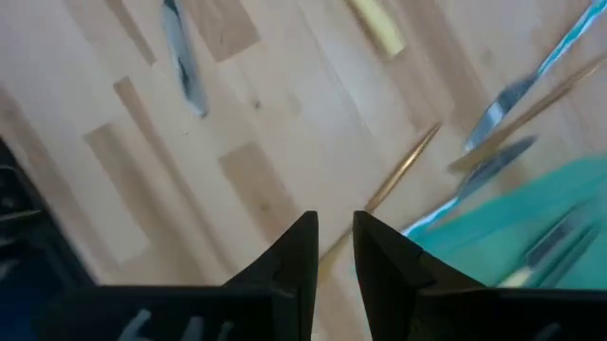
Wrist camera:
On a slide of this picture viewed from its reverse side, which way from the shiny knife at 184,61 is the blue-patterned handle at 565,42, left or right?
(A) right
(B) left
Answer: (B) left
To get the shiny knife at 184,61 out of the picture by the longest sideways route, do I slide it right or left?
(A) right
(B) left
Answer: (A) right
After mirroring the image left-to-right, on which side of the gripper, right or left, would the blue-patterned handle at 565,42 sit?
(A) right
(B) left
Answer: (B) left
